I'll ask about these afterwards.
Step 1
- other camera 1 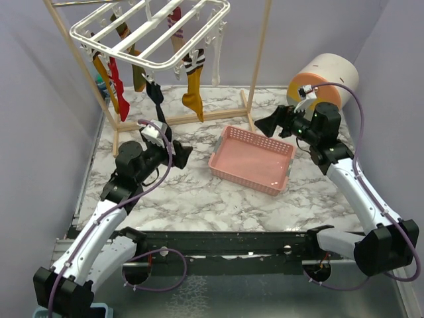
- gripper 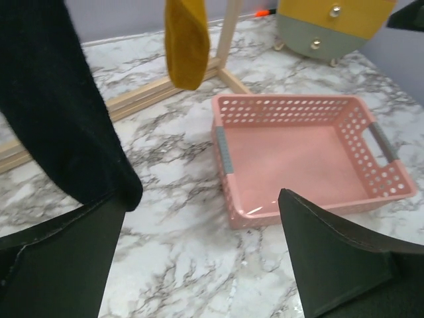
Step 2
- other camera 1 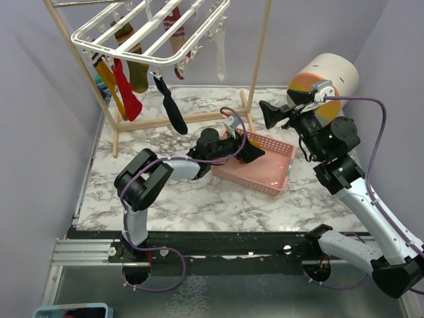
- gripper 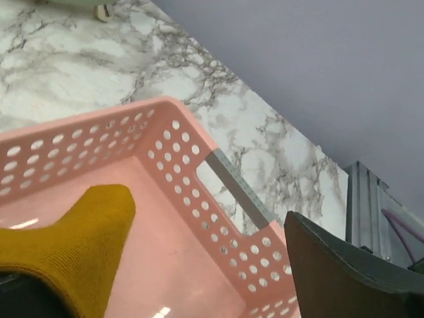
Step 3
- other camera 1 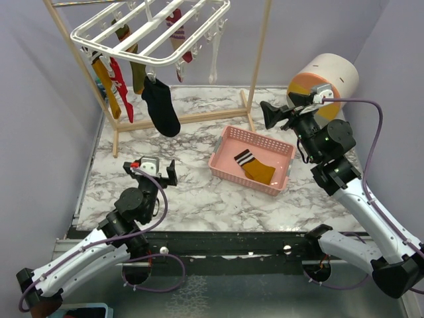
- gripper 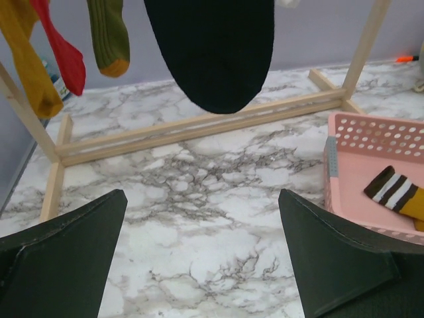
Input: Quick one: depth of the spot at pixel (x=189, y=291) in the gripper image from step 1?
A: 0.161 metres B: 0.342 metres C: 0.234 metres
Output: B
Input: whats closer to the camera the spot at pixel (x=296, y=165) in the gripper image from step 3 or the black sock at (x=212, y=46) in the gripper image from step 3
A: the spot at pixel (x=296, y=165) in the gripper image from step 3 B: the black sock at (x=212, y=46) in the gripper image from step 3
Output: B
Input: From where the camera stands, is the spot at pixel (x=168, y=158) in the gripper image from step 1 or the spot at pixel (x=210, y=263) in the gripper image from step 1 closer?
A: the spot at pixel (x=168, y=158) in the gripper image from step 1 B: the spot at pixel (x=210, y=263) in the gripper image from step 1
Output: B
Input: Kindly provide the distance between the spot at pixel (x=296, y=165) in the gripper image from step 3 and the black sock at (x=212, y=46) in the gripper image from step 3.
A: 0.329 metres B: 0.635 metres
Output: A
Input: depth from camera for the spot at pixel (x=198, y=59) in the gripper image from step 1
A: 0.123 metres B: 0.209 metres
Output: B
